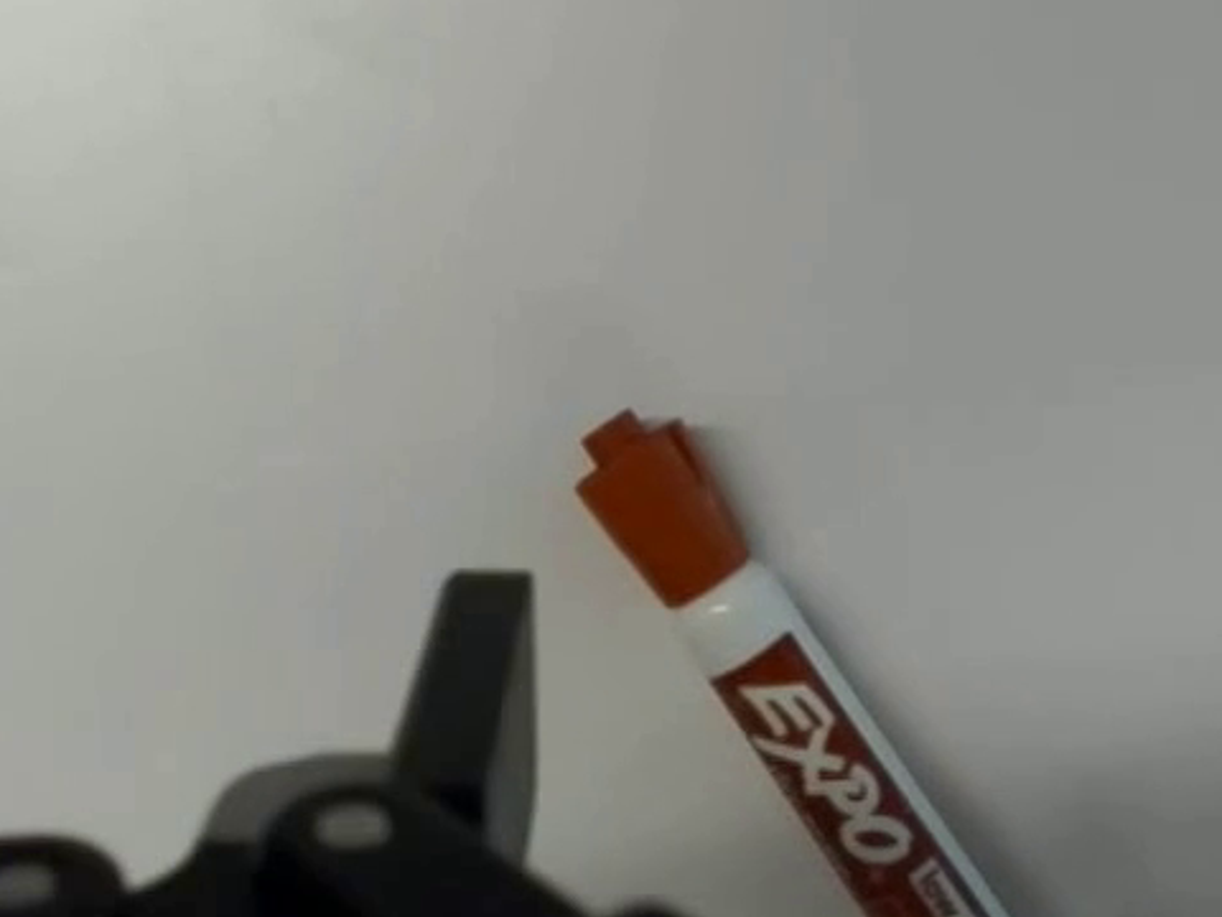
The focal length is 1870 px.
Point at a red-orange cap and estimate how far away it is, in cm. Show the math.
Pixel: (647, 492)
Opposite edges: (608, 424), (709, 586)
Apparent size = sqrt((709 - 608)^2 + (586 - 424)^2) = 191 px
Actual size ≈ 2.8 cm
Depth = focal length * actual size / apparent size = 1870 * 2.8 / 191 = 27.4 cm
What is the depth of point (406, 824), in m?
0.12
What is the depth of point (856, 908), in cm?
28.9
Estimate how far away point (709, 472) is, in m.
0.28
